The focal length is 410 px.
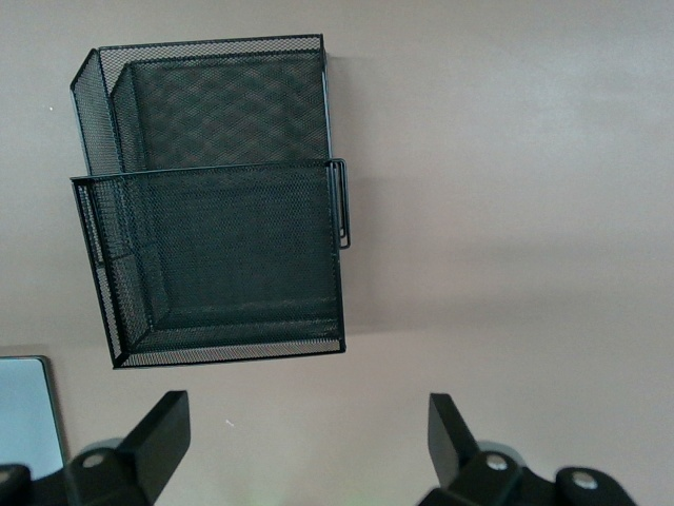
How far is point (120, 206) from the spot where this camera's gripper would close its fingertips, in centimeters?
38.4

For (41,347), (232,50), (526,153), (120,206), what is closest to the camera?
(120,206)

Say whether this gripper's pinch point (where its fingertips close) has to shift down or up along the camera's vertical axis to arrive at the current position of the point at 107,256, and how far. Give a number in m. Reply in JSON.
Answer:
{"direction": "up", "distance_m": 0.058}

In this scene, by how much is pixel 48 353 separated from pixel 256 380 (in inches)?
11.77

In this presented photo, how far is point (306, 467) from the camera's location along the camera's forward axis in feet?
2.082

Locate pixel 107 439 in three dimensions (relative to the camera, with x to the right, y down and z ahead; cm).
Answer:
(-35.3, 28.1, 61.4)

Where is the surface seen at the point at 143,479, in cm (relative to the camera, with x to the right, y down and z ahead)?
(-5.6, 6.4, 11.5)

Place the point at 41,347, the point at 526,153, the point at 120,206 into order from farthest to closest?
the point at 41,347, the point at 526,153, the point at 120,206

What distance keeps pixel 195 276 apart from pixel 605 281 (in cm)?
57.4

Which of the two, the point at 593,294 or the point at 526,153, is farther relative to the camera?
the point at 593,294

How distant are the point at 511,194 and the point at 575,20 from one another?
0.222m

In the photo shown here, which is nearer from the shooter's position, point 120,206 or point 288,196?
point 120,206

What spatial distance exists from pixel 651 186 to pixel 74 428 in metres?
0.897

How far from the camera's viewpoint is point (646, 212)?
0.554m

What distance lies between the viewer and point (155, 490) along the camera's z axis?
0.121 metres

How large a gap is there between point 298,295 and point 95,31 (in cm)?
41.2

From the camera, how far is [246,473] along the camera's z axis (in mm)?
635

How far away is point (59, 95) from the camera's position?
50.4 centimetres

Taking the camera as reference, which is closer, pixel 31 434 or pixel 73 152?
pixel 73 152

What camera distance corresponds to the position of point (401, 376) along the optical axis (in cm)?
60.2

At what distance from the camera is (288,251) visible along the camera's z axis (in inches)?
21.60

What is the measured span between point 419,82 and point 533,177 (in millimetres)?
196

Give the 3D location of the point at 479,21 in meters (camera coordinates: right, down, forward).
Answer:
(0.172, -0.286, 0.495)

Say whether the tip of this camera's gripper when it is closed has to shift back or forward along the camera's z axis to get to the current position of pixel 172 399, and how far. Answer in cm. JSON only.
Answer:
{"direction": "back", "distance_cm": 2.5}

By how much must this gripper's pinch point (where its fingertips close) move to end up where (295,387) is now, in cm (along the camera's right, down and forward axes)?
(-5.5, 13.6, 43.8)

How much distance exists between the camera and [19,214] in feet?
1.757

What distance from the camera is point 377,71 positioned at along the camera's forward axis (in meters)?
0.506
